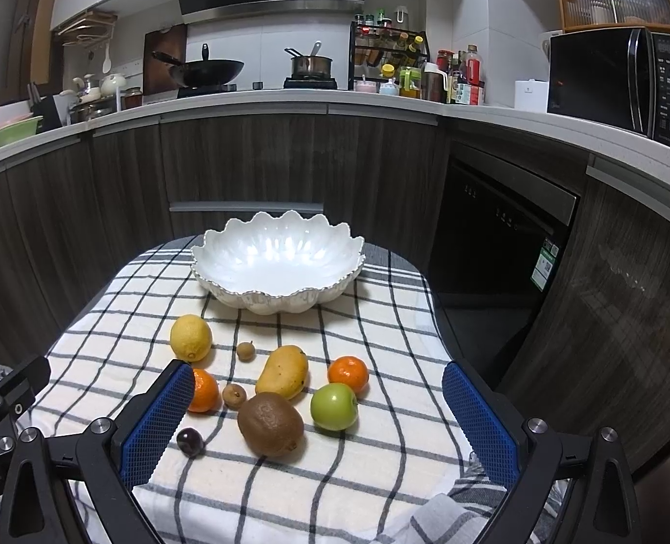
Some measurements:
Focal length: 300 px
Taking depth into account, the brown kiwi seen at (270,423) and the yellow mango seen at (285,372) are 7.5 cm apart.
Depth-wise, of the brown kiwi seen at (270,423) and the small brown fruit seen at (234,395), the nearer is the brown kiwi.
distance from the wok seen at (207,70) to the green apple seen at (335,406) is roughly 121.1 cm
The green apple seen at (335,406) appears at a camera distance of 26.0 cm.
From the lens, the wok seen at (207,70) is about 89.9 cm away.
The dark-fronted kitchen counter seen at (265,109) lies at roughly 83.8 cm from the camera.
The range from the camera to the yellow mango seen at (285,372) is 30.2 cm.
